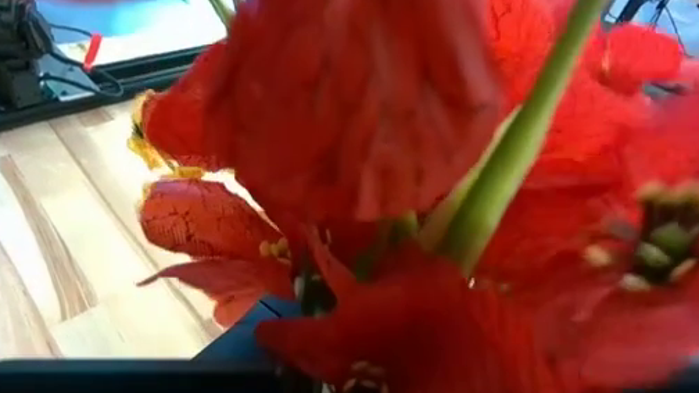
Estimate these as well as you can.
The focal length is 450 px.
Tell me the distance from the camera to point (142, 302). I need it in centimetres. A rough figure will do. Answer: 38 centimeters
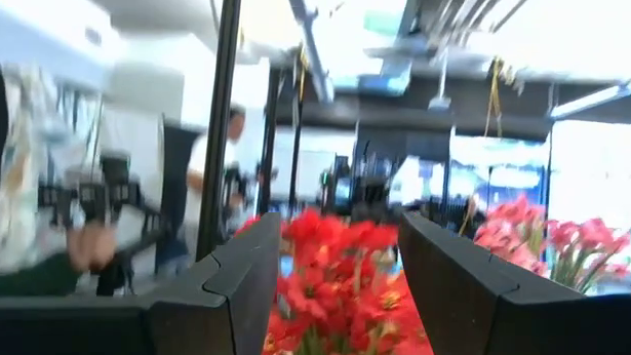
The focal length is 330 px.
Tell me the distance from the camera to point (432, 81). I need it in centimetres. A rough figure will do. Answer: 440 centimeters
